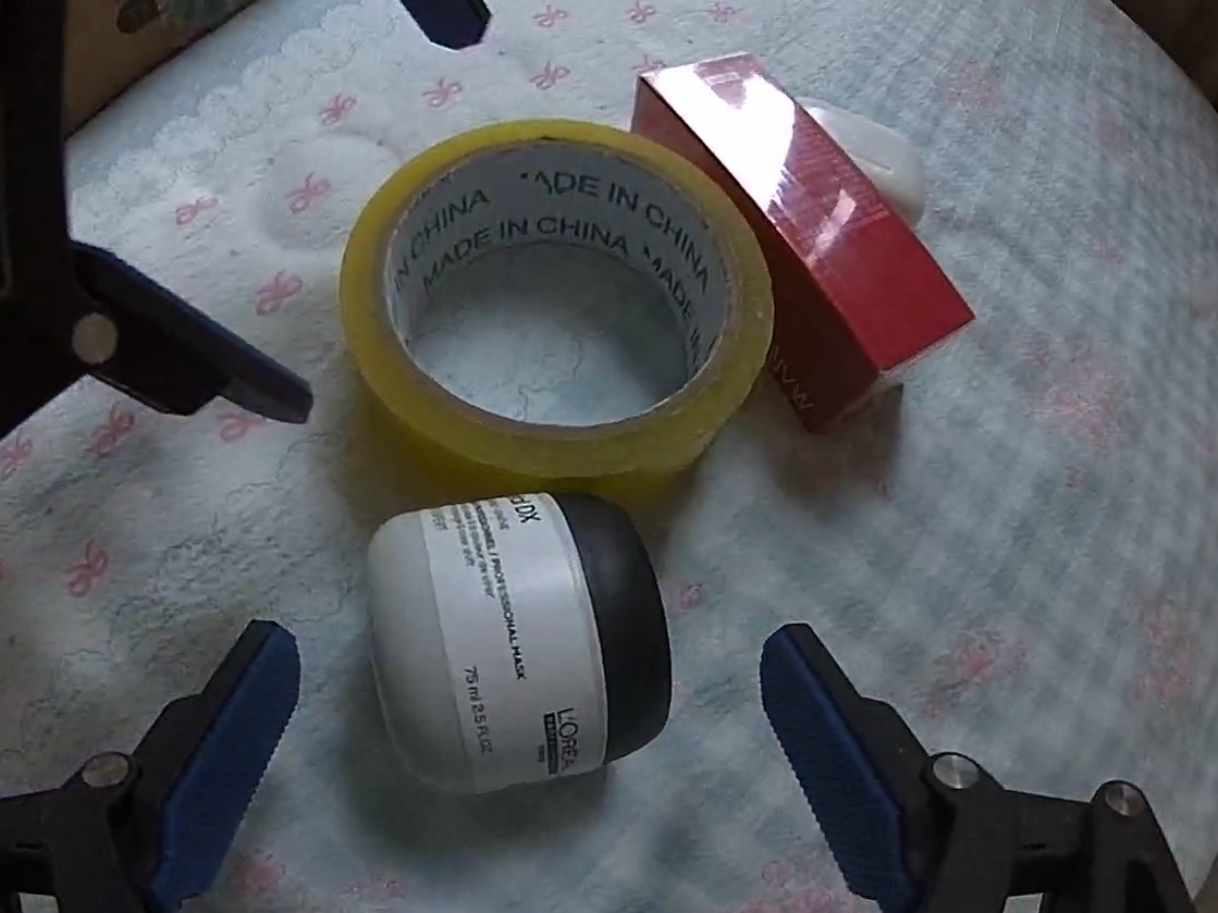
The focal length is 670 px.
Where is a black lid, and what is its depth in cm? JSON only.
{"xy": [627, 632], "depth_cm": 10.2}
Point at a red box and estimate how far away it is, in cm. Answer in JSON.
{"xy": [808, 245], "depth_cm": 14.2}
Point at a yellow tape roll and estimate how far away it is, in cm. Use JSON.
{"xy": [557, 299], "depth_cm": 17.8}
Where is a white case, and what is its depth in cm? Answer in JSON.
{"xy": [878, 158], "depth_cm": 17.9}
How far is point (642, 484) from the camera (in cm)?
13.7
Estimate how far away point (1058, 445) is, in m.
0.164
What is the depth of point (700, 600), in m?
0.150
